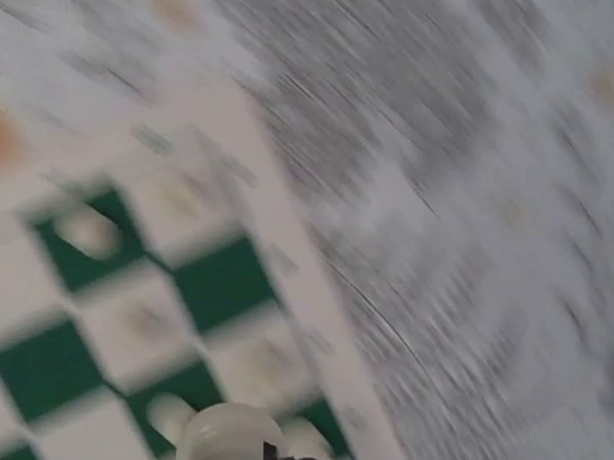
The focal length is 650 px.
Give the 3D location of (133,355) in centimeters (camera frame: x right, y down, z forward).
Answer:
(-6.7, 4.8, 24.0)

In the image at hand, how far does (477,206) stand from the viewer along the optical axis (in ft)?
0.915

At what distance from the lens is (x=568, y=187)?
0.290 meters

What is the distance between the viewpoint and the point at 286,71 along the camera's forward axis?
0.253 m

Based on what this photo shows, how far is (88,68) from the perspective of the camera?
231 mm

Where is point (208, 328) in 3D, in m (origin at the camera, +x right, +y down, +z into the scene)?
(-0.039, 0.038, 0.248)

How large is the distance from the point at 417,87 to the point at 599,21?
0.085 metres

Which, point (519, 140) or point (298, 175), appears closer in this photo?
point (298, 175)

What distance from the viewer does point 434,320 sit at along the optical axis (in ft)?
0.907

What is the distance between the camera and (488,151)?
0.914 ft

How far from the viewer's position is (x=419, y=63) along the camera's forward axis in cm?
26.8

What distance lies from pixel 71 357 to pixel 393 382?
13.2 centimetres

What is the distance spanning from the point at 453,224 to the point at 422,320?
0.042m

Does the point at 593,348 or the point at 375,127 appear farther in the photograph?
the point at 593,348

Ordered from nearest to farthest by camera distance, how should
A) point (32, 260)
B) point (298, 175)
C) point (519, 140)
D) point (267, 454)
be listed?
point (267, 454), point (32, 260), point (298, 175), point (519, 140)

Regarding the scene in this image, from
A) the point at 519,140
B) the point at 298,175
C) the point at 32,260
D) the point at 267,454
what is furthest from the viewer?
the point at 519,140

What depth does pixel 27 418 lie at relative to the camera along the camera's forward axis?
0.230m

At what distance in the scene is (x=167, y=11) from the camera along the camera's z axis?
23.9 cm

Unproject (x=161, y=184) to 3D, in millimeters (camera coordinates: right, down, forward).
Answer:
(-55, -17, 240)

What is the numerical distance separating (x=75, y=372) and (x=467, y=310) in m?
0.162

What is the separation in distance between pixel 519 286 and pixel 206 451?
21.9 cm

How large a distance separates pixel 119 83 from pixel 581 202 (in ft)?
0.652
